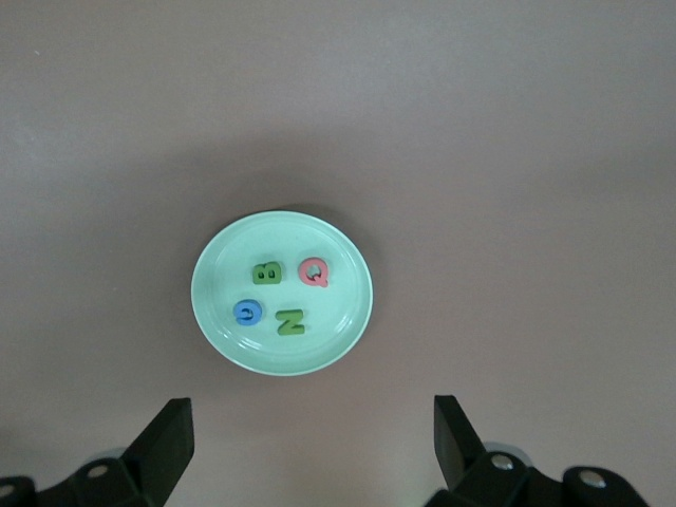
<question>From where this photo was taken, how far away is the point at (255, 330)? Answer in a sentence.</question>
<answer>In camera coordinates, the point at (255, 330) has a depth of 482mm.</answer>
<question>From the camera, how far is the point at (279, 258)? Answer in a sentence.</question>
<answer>The point at (279, 258) is at a depth of 456mm.</answer>
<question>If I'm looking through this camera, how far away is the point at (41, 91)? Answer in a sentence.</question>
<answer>The photo places the point at (41, 91) at a depth of 393mm.</answer>
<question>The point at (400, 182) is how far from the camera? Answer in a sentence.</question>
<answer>Measured from the camera, the point at (400, 182) is 439mm away.</answer>
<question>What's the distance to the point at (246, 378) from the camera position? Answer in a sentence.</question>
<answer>From the viewpoint of this photo, the point at (246, 378) is 511mm away.</answer>
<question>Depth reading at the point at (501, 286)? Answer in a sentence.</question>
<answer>In this image, the depth of the point at (501, 286) is roughly 485mm.</answer>
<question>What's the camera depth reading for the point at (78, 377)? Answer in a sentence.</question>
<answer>Relative to the camera, the point at (78, 377) sits at a depth of 499mm.</answer>
